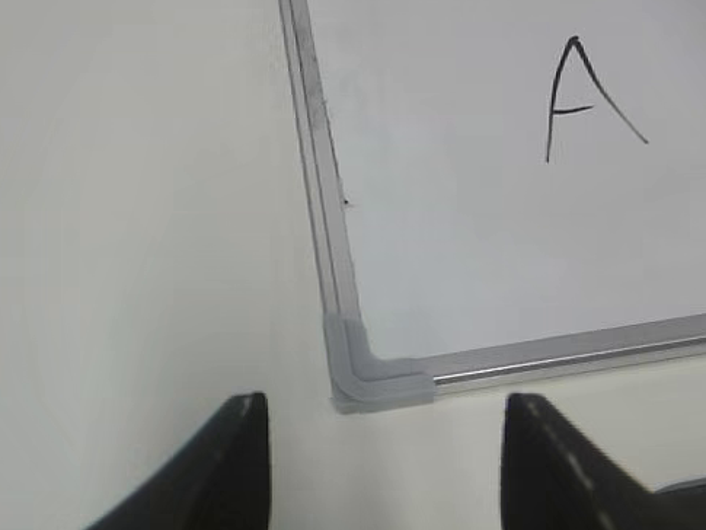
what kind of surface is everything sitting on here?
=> A plain, smooth, off-white surface.
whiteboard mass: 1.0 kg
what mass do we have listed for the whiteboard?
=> 1.0 kg
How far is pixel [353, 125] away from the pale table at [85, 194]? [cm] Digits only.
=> 16.2
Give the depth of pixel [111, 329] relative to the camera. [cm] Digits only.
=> 37.5
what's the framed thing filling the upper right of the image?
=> It's a whiteboard with a grey frame.
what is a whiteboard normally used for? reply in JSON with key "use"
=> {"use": "writing and drawing with erasable markers"}
